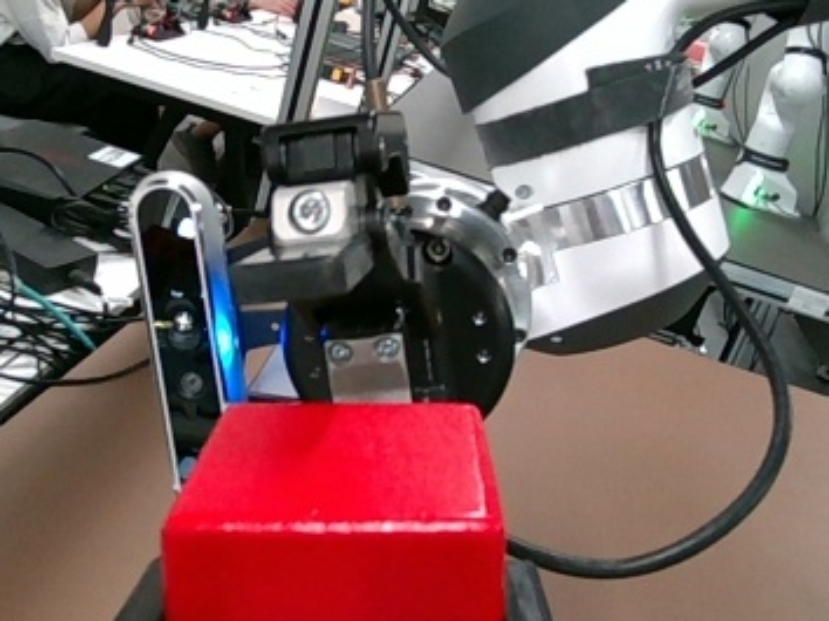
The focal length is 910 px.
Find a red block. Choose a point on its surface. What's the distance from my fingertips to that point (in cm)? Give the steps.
Where the fingertips would meet: at (341, 609), depth ≈ 16.4 cm
Red block: at (336, 530), depth ≈ 12.7 cm
Ahead = object depth − fingertip depth = 12.7 − 16.4 = -3.7 cm
Right of the fingertips ≈ 0.2 cm
Down from the fingertips ≈ -2.5 cm
Distance = √(ahead² + right² + down²) = √((-3.7)² + 0.2² + (-2.5)²) = 4.5 cm
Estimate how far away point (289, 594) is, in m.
0.128
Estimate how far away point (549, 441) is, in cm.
102.0
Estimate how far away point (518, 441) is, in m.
1.002
